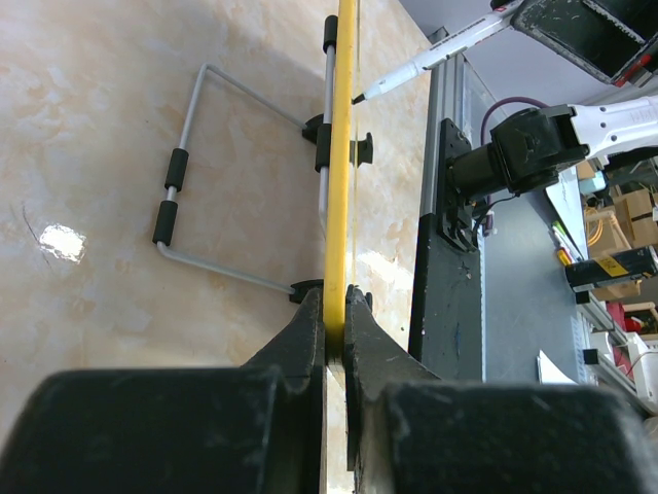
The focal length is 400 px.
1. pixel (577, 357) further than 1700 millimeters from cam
No.
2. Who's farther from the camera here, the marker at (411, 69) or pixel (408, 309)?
Pixel (408, 309).
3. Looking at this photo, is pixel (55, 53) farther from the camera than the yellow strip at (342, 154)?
Yes.
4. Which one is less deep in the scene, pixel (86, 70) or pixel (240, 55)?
Pixel (86, 70).
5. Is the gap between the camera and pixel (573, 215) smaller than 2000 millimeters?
Yes.
